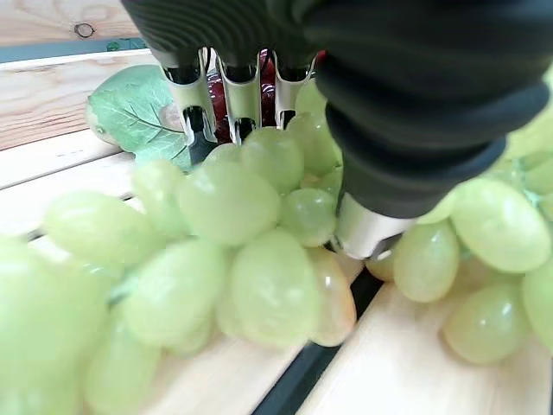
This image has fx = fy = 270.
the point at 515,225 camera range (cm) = 9.5
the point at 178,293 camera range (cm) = 8.5
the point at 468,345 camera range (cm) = 10.3
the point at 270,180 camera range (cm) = 10.7
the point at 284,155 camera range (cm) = 10.7
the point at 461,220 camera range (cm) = 10.4
